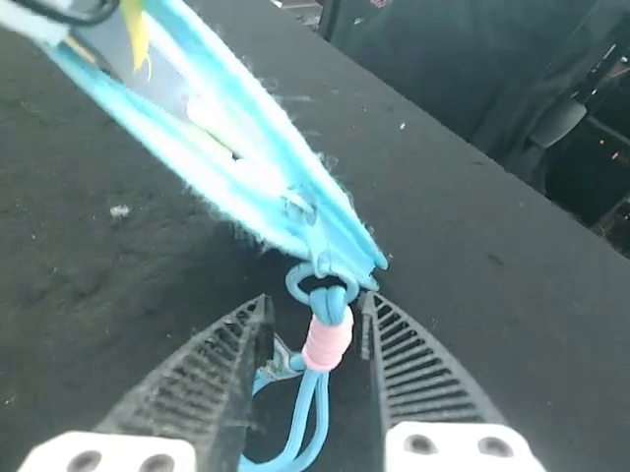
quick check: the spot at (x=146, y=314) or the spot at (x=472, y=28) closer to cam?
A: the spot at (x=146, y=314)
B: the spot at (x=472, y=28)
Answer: A
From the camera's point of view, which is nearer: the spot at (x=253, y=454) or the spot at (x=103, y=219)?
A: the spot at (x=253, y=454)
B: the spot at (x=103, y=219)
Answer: A
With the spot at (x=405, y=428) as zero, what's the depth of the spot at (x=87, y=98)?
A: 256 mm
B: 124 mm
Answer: A
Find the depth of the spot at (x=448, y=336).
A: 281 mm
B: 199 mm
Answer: A
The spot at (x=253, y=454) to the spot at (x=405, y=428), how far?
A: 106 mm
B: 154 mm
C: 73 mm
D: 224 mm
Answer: B
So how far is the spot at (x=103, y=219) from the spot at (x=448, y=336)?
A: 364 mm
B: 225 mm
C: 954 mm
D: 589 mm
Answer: B
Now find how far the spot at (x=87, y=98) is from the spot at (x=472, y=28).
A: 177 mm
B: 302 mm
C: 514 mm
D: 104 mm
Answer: C
